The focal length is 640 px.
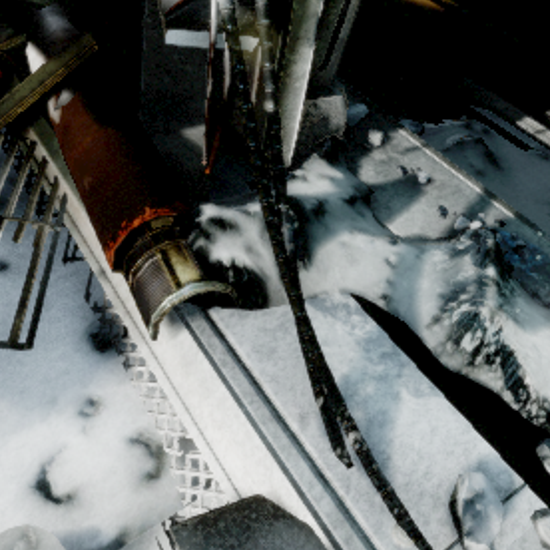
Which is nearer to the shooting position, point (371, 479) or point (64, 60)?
point (371, 479)

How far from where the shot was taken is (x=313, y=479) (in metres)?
1.94

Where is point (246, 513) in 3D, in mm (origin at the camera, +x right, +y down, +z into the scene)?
(-57, 623, 1908)

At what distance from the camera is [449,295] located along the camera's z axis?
2.41 m

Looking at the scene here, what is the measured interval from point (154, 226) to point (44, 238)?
49 centimetres

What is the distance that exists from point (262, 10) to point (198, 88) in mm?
1198

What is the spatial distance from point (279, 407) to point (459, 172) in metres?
1.84

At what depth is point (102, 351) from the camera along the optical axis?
2436 millimetres

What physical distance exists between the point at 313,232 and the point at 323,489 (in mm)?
1010

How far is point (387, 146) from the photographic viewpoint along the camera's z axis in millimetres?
3427

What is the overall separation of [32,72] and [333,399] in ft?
8.03

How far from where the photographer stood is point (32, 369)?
2.36 m

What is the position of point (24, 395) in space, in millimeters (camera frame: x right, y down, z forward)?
(-769, 354, 2290)

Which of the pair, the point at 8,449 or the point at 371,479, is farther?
the point at 8,449

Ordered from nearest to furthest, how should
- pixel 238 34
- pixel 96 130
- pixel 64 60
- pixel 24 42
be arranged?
pixel 238 34
pixel 96 130
pixel 64 60
pixel 24 42

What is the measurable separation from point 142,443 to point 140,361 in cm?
32

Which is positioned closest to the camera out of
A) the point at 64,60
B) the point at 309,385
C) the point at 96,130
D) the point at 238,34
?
the point at 238,34

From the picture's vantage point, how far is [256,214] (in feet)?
8.02

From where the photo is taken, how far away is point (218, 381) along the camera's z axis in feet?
7.11

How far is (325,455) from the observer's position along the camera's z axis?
2000 millimetres

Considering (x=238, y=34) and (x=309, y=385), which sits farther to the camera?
(x=309, y=385)

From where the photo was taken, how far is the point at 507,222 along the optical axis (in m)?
3.04

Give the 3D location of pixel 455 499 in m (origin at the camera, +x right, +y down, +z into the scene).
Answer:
(0.53, 0.62, 1.89)
